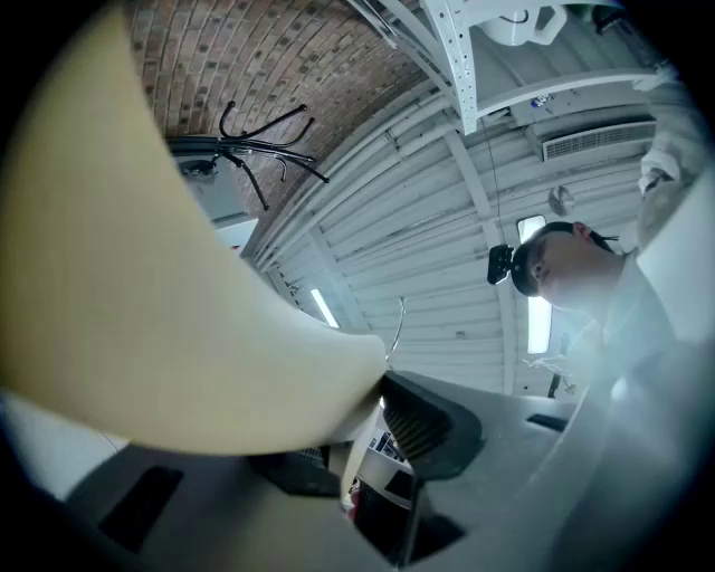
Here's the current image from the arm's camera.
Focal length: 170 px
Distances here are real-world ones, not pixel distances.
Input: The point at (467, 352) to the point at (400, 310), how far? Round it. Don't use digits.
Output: one hundred six centimetres
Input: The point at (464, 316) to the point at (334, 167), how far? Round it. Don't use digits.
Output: two hundred five centimetres
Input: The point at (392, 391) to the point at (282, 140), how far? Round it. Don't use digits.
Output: one hundred forty-five centimetres
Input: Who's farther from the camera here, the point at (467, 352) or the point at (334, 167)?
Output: the point at (467, 352)
